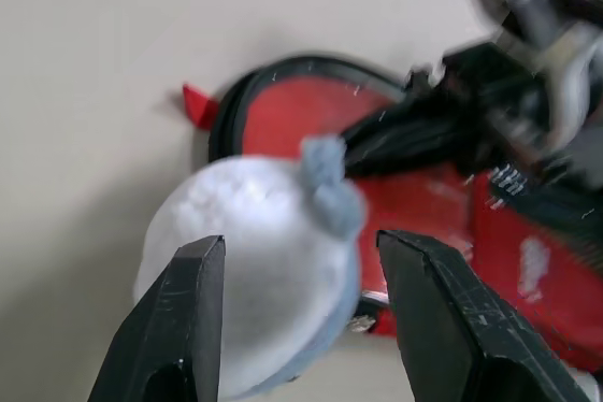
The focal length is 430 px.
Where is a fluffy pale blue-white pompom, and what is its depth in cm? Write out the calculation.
Position in the image: (259, 259)
Edge pixels: (218, 160), (291, 378)
Span in the image = √((291 − 218)² + (378 − 160)²) = 230 px
Physical span ≈ 6.8 cm
Distance = focal length × physical span ÷ span in the image = 430 × 6.8 ÷ 230 = 12.7 cm
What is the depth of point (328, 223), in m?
0.120
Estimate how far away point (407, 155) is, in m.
0.199
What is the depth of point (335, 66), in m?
0.248
